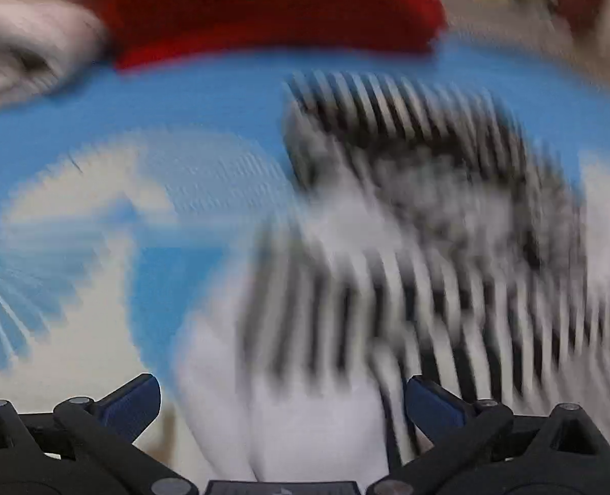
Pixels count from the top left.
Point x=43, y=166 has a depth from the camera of 14 inches.
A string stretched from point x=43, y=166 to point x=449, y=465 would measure 18 inches.
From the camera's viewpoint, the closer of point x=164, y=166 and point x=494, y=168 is point x=494, y=168.
